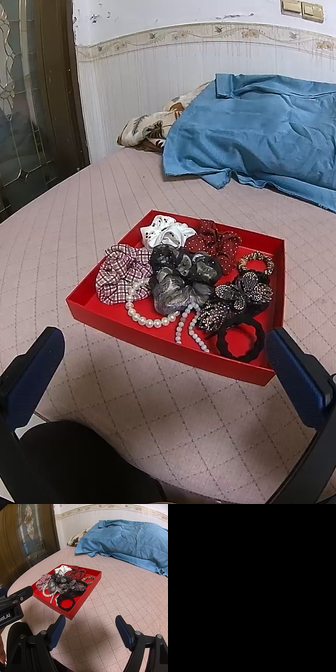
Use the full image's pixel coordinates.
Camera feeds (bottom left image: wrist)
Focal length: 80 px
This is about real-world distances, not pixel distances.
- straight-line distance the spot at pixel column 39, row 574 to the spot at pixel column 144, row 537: 29.4 inches
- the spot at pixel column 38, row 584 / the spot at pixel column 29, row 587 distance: 8.7 inches
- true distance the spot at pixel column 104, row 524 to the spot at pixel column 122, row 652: 39.9 inches
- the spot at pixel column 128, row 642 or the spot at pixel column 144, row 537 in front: the spot at pixel column 128, row 642
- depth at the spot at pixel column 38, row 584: 12.3 inches
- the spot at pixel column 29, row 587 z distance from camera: 4.6 inches
